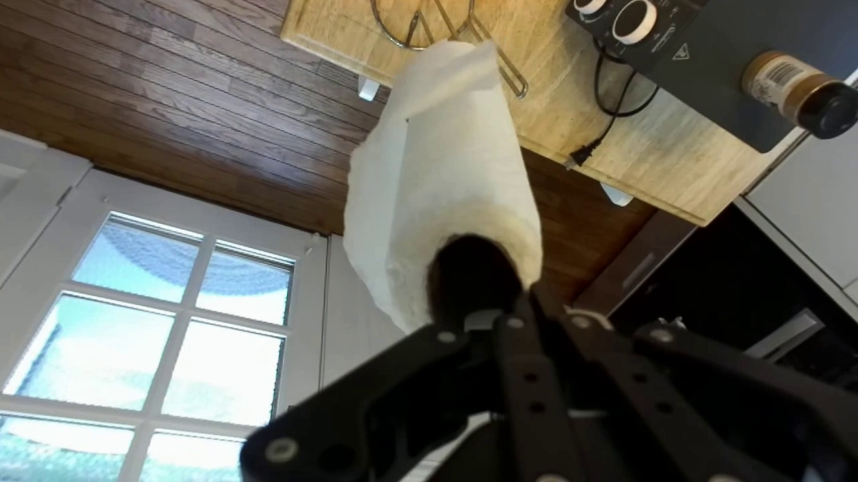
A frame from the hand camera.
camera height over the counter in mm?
The camera is at 646mm.
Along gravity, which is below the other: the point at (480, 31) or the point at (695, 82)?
It's the point at (480, 31).
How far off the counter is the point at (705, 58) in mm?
It's 204mm up.
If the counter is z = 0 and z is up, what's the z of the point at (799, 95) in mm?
Its height is 282mm.
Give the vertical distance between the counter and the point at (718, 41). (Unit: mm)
Its height is 204mm.
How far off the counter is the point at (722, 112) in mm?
Its height is 205mm.
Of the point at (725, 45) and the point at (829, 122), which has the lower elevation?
It's the point at (725, 45).
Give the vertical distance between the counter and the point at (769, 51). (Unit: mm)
It's 206mm up.
